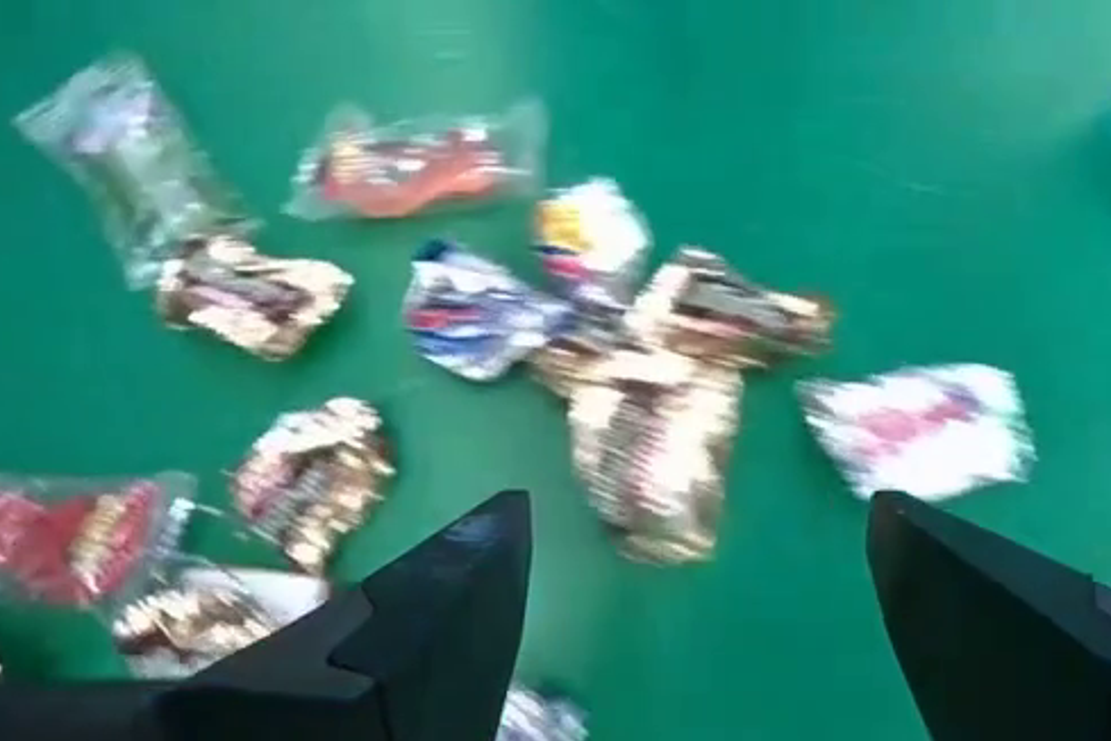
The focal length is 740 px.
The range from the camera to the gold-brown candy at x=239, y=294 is 192 mm.
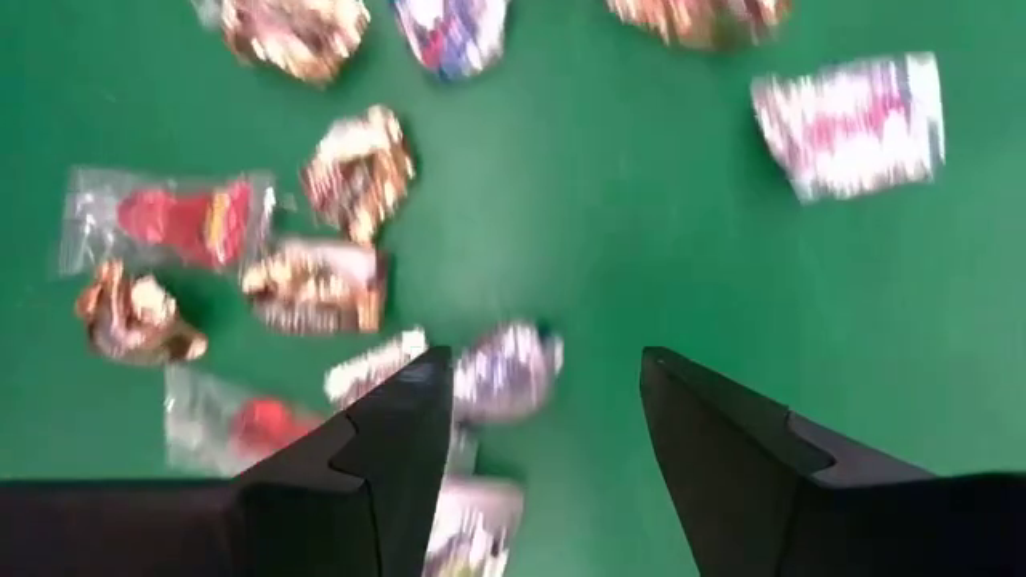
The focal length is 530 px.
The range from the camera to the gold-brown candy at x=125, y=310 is 169 mm.
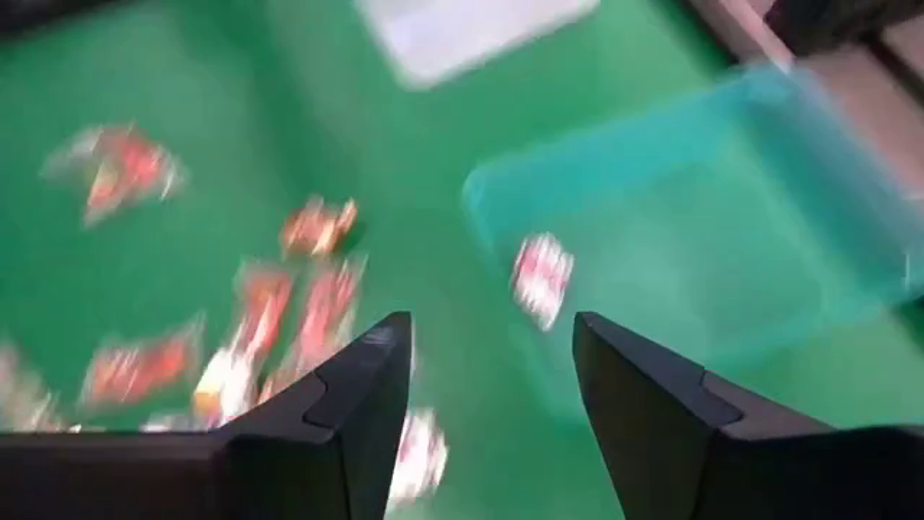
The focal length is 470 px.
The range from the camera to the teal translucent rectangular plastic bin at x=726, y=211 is 275 mm.
